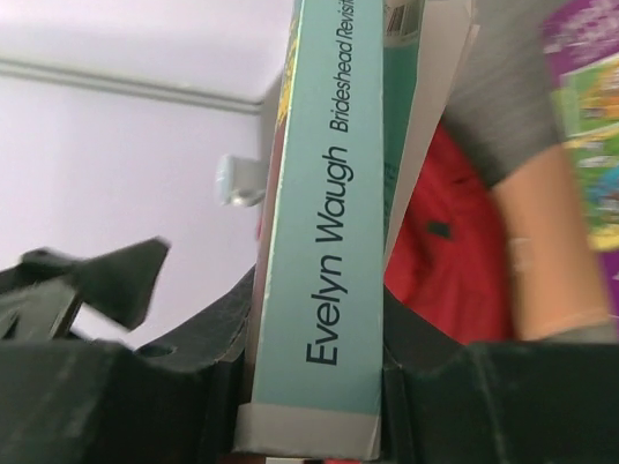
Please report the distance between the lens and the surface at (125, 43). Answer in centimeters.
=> 75.3 centimeters
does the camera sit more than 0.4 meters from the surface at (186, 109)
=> Yes
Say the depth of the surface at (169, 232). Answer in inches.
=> 34.0 inches
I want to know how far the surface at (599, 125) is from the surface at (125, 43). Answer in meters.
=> 0.746 meters
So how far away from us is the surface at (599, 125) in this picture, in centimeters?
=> 22.8 centimeters
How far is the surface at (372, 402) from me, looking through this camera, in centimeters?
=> 7.6 centimeters
